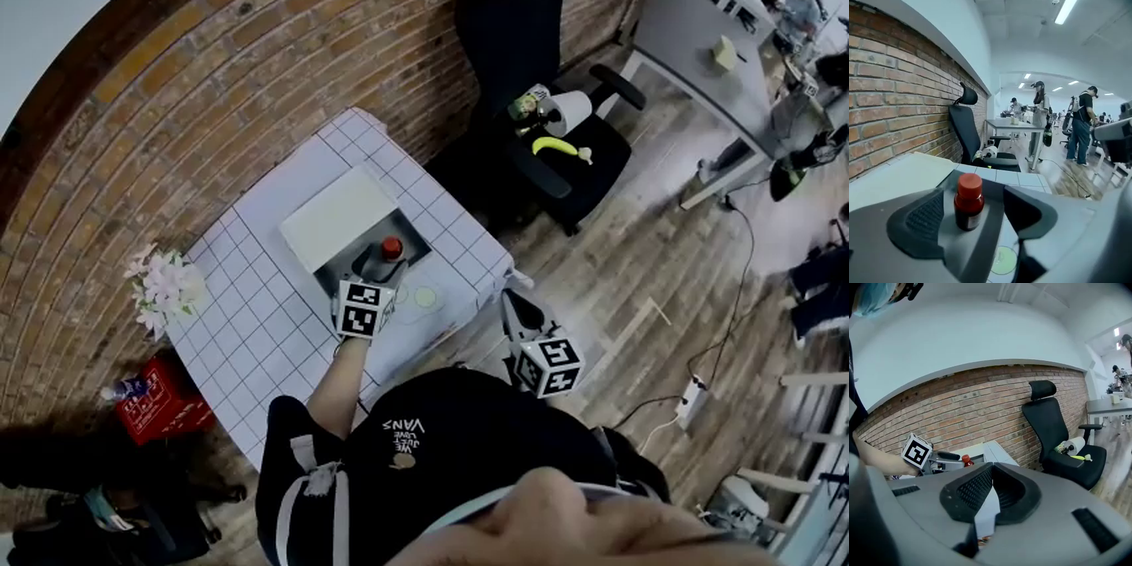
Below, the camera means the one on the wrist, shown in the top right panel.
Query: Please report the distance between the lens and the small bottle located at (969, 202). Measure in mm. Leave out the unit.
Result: 105
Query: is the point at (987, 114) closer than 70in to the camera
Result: No.
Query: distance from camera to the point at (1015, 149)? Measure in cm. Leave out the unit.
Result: 263.9
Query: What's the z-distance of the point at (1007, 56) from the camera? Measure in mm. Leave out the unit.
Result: 2088
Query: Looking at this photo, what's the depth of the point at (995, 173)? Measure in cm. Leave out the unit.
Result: 30.5
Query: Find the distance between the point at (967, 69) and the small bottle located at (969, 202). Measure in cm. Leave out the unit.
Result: 120.7
